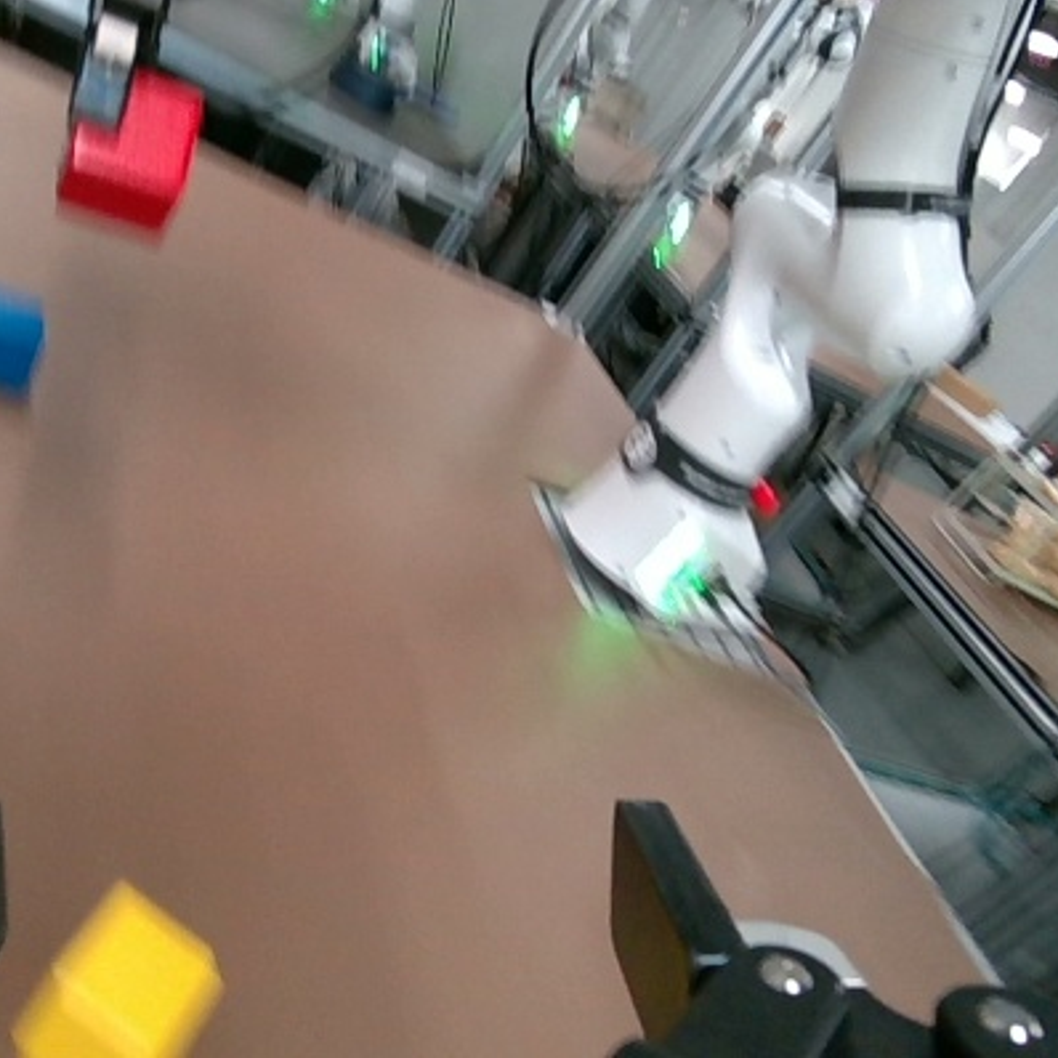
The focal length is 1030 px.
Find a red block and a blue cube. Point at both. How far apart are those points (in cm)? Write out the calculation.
Red block: pixel (136, 152), depth ≈ 52.3 cm
Blue cube: pixel (6, 320), depth ≈ 73.1 cm
Gap across the image ≈ 15.5 cm
Depth gap = 73.1 - 52.3 = 20.8 cm
Total distance = √(gap across the image² + depth gap²) = √(15.5² + 20.8²) = 25.9 cm
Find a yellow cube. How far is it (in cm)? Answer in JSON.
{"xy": [131, 990], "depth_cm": 38.9}
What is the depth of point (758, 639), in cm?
106.9
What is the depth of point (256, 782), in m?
0.574
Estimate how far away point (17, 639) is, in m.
0.571
